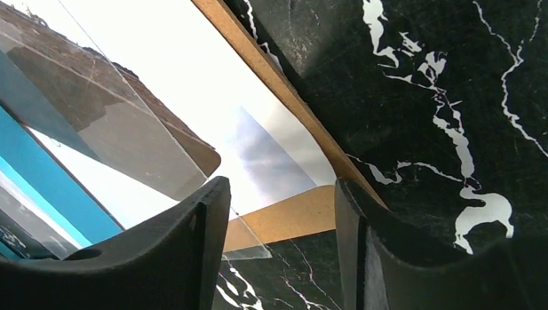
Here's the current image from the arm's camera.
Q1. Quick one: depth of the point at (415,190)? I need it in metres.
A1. 0.140 metres

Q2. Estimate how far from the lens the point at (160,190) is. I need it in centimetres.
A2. 21.6 centimetres

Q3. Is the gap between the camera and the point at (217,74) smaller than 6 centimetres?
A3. no

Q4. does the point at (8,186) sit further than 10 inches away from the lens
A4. yes

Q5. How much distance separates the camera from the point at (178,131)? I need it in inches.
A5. 6.8 inches

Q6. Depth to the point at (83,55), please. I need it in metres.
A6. 0.168 metres

